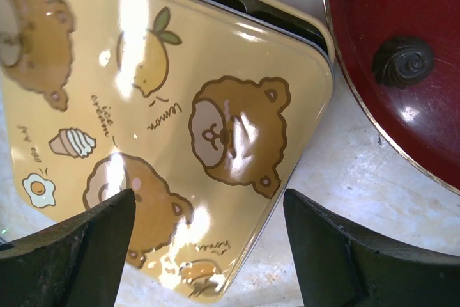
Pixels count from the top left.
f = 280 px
The straight-line distance between the gripper tips and the red plate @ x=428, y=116 is 13.9 cm.
The forward distance from the fingertips along the tool axis to the lid @ x=165, y=108 is 2.9 cm.
To be in line with the lid @ x=165, y=108, the fingertips should slide 2.2 cm left.
